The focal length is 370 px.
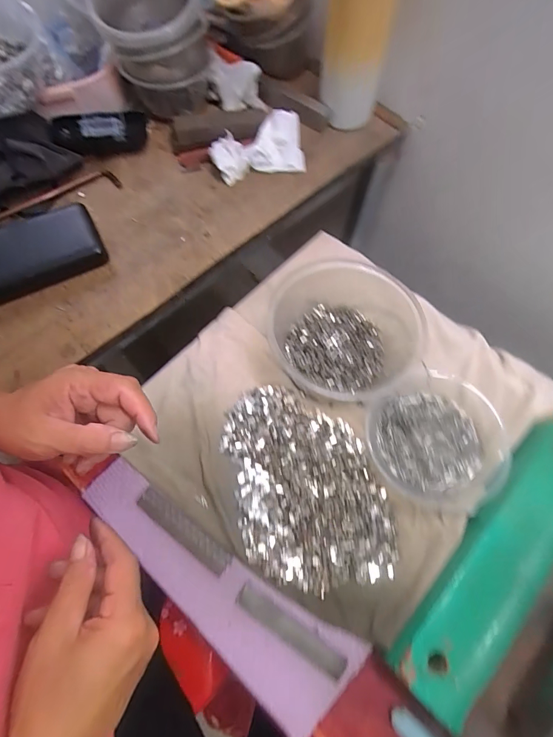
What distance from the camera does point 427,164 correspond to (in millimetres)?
539

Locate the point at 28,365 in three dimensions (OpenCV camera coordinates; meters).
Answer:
(-0.240, -0.003, 0.362)

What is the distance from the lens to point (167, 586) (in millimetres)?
322

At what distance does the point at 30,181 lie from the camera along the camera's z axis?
15.93 inches

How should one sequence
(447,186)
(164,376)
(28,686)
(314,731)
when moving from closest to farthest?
(28,686) → (314,731) → (164,376) → (447,186)

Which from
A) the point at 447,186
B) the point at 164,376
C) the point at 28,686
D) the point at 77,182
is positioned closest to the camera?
the point at 28,686

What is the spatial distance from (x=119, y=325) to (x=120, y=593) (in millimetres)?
245

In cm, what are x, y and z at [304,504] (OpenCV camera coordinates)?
(2.5, 12.1, 33.0)

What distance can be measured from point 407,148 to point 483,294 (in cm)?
38.5

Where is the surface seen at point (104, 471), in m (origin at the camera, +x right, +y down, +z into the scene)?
(-0.163, 0.098, 0.354)

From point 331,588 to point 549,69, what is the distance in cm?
64.4

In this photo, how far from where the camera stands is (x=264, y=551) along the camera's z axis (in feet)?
1.07

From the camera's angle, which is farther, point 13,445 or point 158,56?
point 158,56

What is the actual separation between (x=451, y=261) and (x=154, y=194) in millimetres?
561

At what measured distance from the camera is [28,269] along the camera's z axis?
390 mm

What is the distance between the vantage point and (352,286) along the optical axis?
39.4cm

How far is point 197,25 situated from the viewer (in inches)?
16.57

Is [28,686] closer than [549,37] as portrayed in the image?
Yes

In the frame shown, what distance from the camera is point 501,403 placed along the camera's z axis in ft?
1.22

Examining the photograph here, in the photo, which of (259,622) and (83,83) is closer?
(259,622)

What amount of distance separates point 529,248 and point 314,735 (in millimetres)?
789

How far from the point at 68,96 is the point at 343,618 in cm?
60.2

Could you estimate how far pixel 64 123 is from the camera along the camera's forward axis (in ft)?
1.43
